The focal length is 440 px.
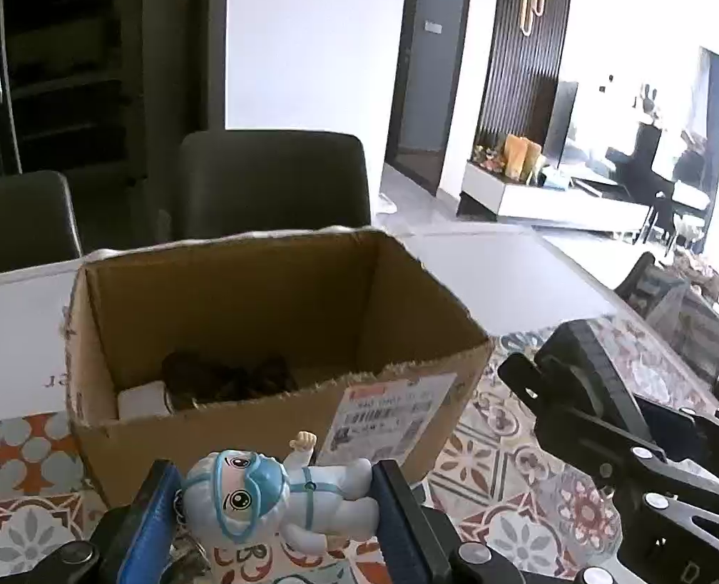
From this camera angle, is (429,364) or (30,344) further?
(30,344)

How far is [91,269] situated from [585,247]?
10.820 feet

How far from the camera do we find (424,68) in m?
3.409

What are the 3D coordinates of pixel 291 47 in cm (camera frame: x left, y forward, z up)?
(17.8, 125.6, 80.1)

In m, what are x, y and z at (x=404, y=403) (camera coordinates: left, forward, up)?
(-0.026, 0.241, -0.062)

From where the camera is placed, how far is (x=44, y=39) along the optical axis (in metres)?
1.997

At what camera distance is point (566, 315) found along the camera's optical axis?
2.023 ft

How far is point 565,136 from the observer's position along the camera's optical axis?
9.568 ft

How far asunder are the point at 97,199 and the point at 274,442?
2701mm

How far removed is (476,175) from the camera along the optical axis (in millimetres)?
2680

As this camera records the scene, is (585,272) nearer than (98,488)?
No

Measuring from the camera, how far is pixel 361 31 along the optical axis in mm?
1317

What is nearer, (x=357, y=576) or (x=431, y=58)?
(x=357, y=576)

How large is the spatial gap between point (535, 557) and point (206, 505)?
319 mm

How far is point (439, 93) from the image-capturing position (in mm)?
3397

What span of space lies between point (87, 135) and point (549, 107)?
3.257 meters

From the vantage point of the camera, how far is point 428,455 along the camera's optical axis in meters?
0.304
